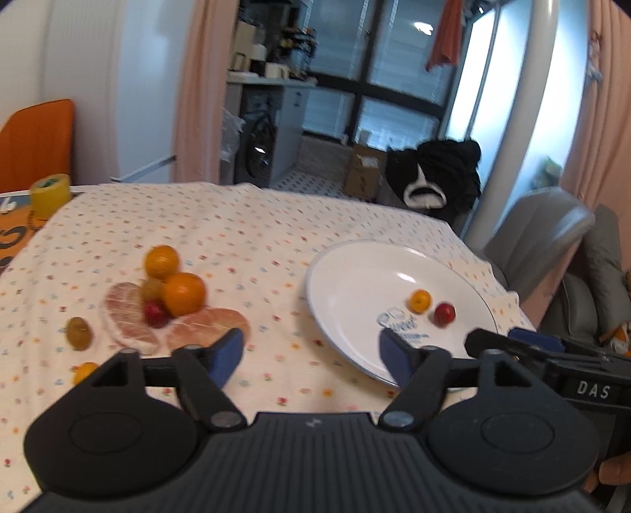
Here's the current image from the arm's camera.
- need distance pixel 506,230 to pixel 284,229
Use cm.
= 110.2
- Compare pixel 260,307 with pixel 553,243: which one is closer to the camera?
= pixel 260,307
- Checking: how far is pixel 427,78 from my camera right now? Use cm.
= 213.3
